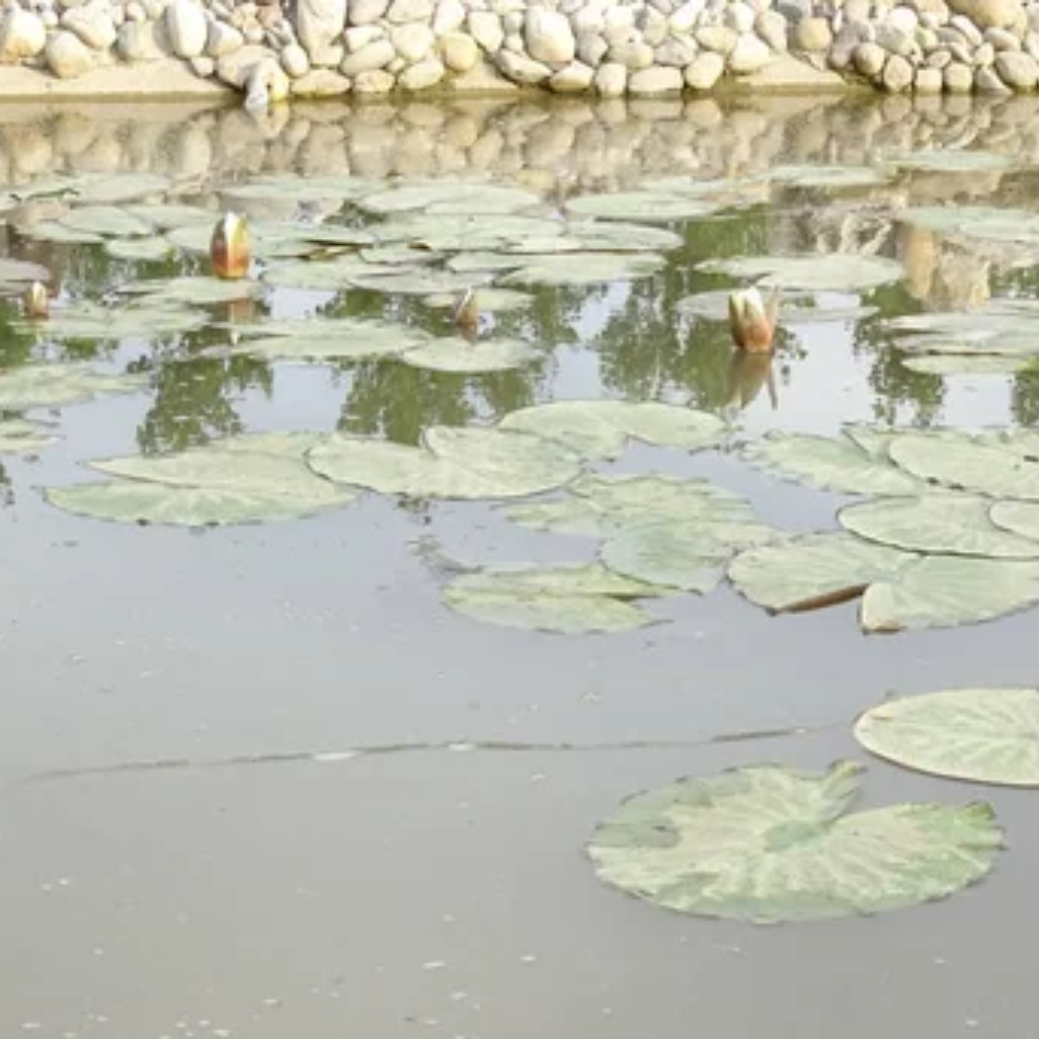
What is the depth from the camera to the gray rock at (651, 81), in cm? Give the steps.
Edges: (627, 82), (683, 79)
Physical size parallel to the image plane ~ 22.2 cm
Size in the image = sqrt((683 - 627)**2 + (82 - 79)**2) = 56 px
Focal length ~ 2130 px
Depth = focal length * physical size / size in the image = 2130 * 22.2 / 56 = 844.4 cm
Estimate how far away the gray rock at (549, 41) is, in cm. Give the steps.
Edges: (550, 9), (550, 66)
Physical size parallel to the image plane ~ 22.3 cm
Size in the image = 66 - 9 = 57 px
Depth = focal length * physical size / size in the image = 2130 * 22.3 / 57 = 833.3 cm
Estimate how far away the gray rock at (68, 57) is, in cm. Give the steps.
Edges: (41, 55), (94, 55)
Physical size parallel to the image plane ~ 19.1 cm
Size in the image = 94 - 41 = 53 px
Depth = focal length * physical size / size in the image = 2130 * 19.1 / 53 = 767.6 cm
